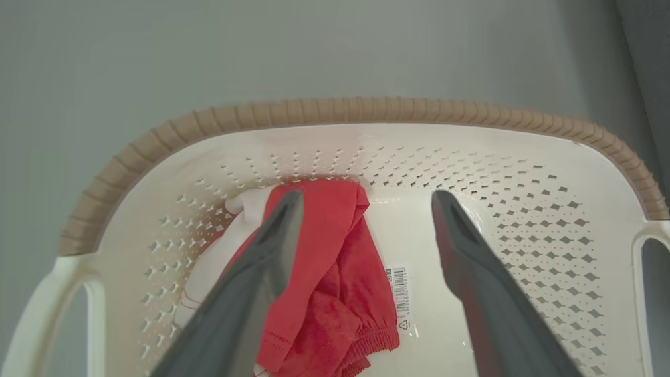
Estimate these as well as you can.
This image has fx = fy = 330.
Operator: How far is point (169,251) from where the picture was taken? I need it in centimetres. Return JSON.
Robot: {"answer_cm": 18.0}
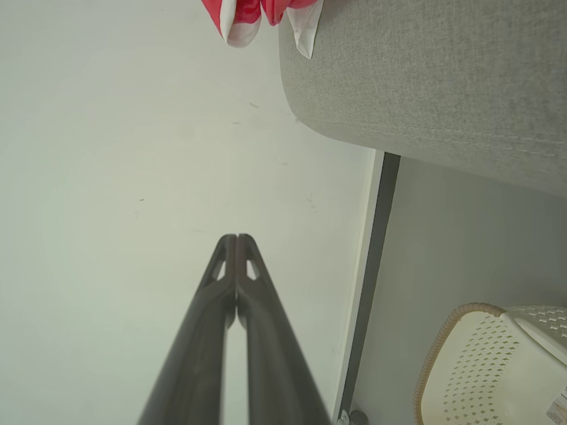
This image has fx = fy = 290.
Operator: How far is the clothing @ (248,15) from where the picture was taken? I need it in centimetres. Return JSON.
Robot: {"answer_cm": 26.7}
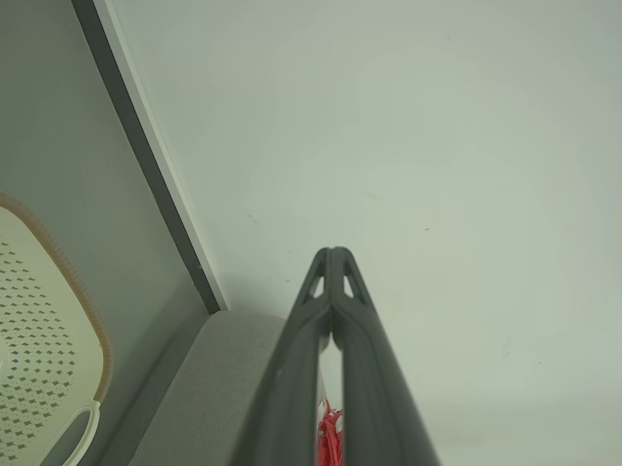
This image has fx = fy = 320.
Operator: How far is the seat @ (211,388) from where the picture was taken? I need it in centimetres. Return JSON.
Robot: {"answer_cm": 58.8}
